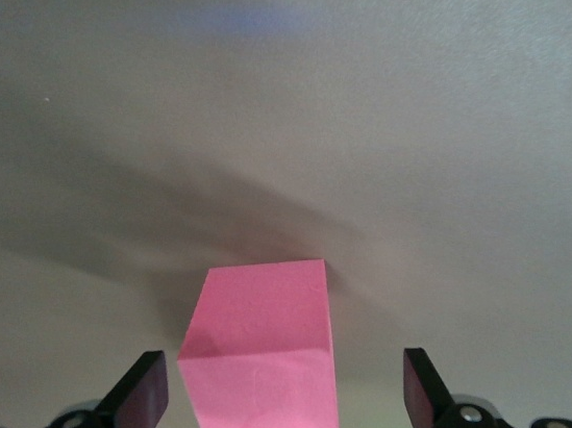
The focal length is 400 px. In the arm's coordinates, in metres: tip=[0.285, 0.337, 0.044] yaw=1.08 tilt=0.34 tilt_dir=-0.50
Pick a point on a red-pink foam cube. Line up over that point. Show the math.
Red-pink foam cube: pixel (259, 367)
Spot straight below the gripper: (286, 354)
Offset right in the picture: about -0.009 m
Offset up in the picture: about 0.010 m (measured in the arm's xy plane; from this camera angle, the point appears below the landing spot)
Picture right, in the arm's axes = (cos(yaw), sin(yaw)) = (cos(1.08), sin(1.08)) = (0.471, 0.882)
Picture up, in the arm's axes = (-sin(yaw), cos(yaw)) = (-0.882, 0.471)
Move = offset right * picture right + offset up * picture up = -0.009 * (0.471, 0.882) + 0.010 * (-0.882, 0.471) = (-0.013, -0.003) m
New position = tip + move = (0.285, 0.337) + (-0.013, -0.003) = (0.272, 0.334) m
Distance to move = sqrt((-0.013)^2 + (-0.003)^2) = 0.013 m
Lined up to begin with (within 0.02 m)? 0.013 < 0.02, so yes
